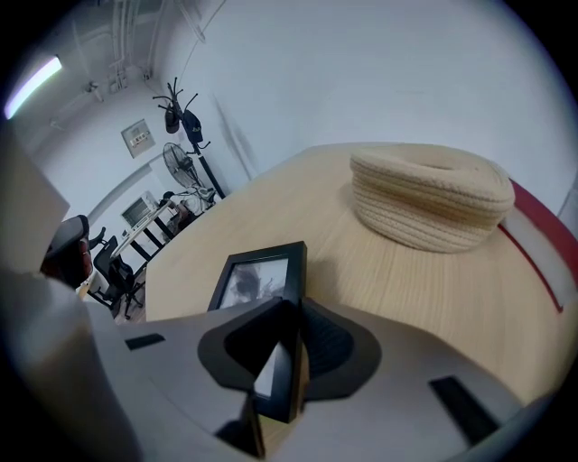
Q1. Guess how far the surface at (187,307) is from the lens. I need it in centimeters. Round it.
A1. 17 centimeters

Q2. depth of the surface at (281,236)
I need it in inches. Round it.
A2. 9 inches

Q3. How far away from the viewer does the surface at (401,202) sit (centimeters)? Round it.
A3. 13 centimeters

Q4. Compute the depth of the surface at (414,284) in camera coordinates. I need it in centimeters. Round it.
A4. 11 centimeters

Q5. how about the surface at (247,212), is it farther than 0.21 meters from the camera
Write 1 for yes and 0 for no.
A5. 1

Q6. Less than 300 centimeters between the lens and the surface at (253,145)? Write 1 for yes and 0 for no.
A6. 1

